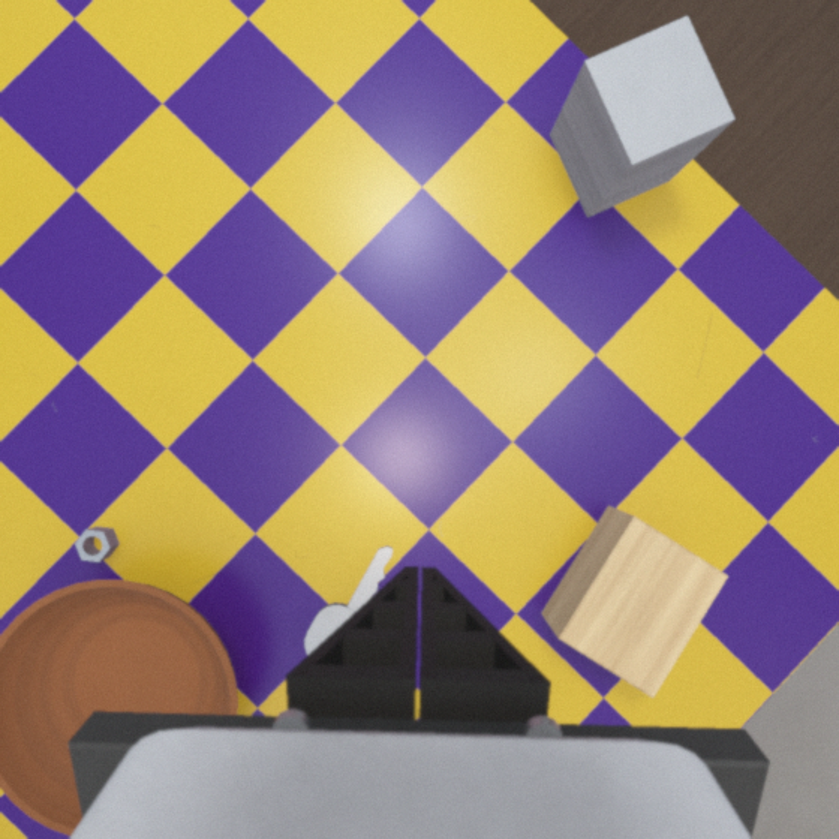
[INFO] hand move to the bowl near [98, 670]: left by 5.5 inches / down by 3.2 inches / forward by 2.5 inches
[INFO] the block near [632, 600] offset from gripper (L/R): right by 3.3 inches
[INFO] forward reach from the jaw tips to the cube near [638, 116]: 3.4 inches
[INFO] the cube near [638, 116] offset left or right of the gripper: right by 3.1 inches
